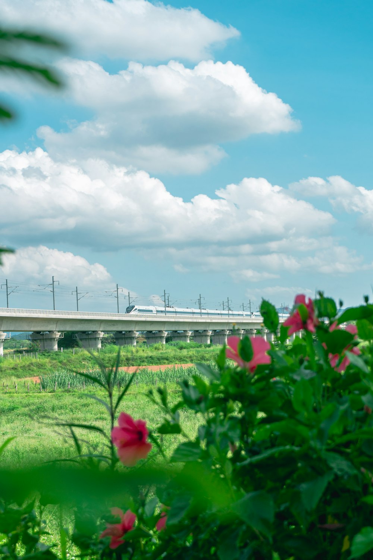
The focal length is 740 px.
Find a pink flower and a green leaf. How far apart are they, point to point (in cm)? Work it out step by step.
Pink flower: pixel (131, 439), depth ≈ 132.7 cm
Green leaf: pixel (256, 510), depth ≈ 127.8 cm
Difference in the image plane ≈ 24.7 cm
Depth difference = 132.7 - 127.8 = 4.9 cm
Distance = √(difference in the image plane² + depth difference²) = √(24.7² + 4.9²) = 25.2 cm
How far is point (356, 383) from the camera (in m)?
1.33
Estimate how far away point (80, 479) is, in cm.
122.6
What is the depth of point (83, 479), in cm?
122.6
